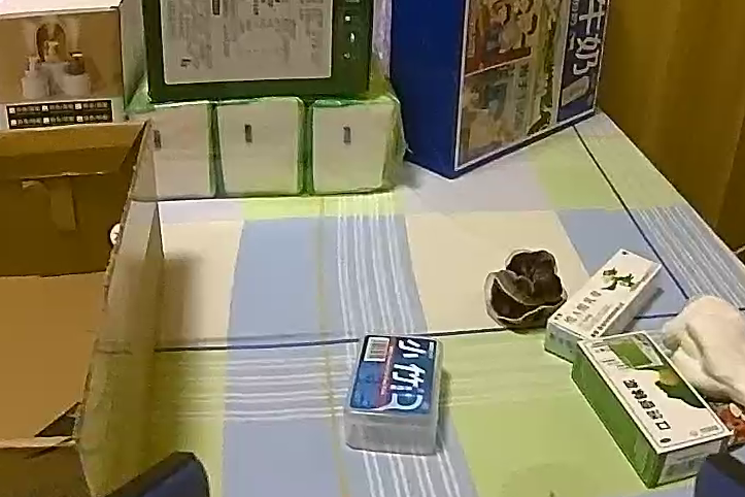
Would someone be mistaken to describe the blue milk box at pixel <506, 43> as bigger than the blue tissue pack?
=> No
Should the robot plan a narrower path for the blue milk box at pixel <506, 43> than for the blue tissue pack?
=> No
